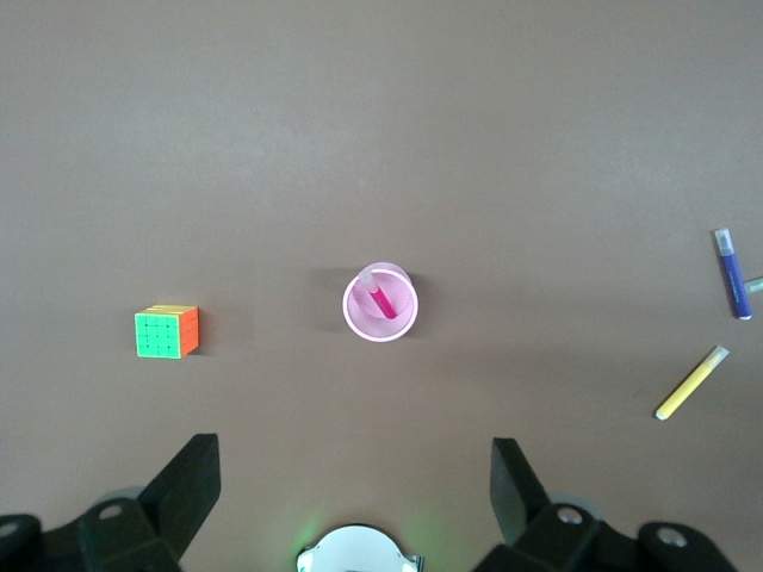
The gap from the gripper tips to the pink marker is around 447 mm.
